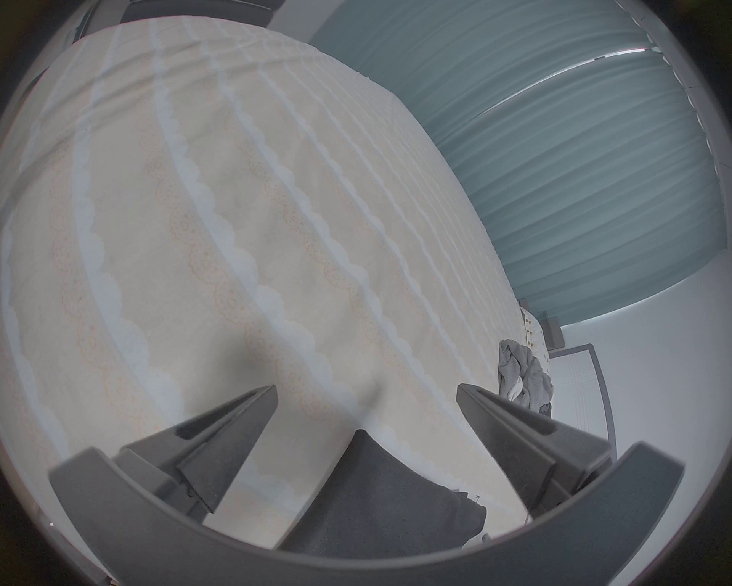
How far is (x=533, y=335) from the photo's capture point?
2.933 ft

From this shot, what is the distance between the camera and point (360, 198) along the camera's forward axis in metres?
0.216

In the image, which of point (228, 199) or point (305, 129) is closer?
point (228, 199)

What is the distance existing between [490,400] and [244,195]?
0.189 m

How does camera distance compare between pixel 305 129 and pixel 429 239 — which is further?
pixel 429 239

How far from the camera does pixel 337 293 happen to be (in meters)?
0.156

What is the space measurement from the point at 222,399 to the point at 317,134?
279mm

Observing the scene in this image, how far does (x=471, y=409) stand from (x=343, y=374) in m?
0.089

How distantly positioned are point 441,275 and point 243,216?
273 millimetres

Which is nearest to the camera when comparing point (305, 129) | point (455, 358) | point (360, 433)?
point (360, 433)

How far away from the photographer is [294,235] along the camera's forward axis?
0.144 m

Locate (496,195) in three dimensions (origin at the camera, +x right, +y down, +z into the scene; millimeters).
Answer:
(879, -648, 1084)

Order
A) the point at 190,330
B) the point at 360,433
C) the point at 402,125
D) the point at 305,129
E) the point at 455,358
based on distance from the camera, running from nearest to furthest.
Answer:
1. the point at 190,330
2. the point at 360,433
3. the point at 305,129
4. the point at 455,358
5. the point at 402,125

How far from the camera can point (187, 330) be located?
0.082m

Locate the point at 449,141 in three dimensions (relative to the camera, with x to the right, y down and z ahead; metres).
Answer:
(0.566, -1.006, 1.052)

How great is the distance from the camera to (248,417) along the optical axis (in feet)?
0.211

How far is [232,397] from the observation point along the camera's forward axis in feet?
0.284

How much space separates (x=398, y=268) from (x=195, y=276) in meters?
0.190

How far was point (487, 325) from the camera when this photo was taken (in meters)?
0.411

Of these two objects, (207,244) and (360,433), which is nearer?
(207,244)

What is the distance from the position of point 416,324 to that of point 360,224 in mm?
124

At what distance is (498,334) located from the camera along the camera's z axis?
466 mm

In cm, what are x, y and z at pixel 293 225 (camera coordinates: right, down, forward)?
(-5.5, -5.3, 14.5)
